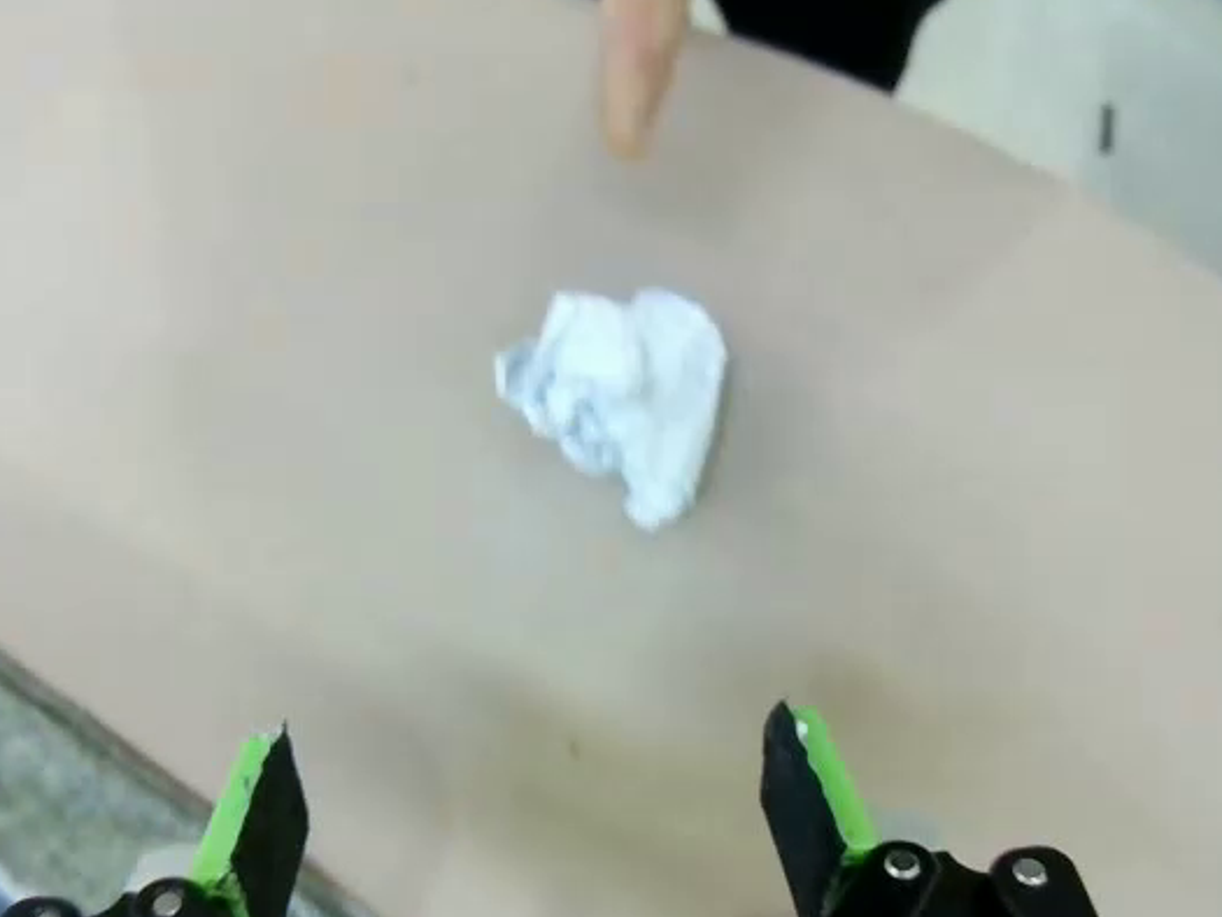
1. Measure the width of the ball @ 620,399 from the image. [inches]
2.1 in
2. Depth estimate for the ball @ 620,399, please. [inches]
That's 7.8 in.
